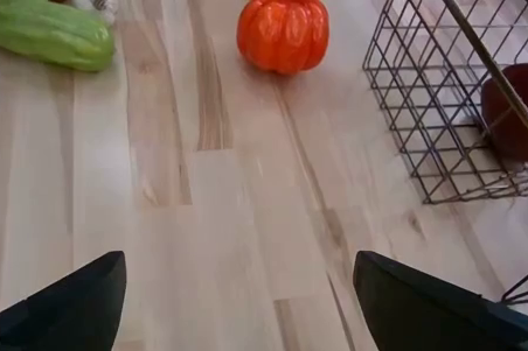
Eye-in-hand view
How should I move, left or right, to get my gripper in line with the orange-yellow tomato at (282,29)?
right
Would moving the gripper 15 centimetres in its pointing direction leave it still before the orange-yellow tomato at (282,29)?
yes
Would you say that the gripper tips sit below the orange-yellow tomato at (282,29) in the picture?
yes
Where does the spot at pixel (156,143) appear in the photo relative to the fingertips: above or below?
above
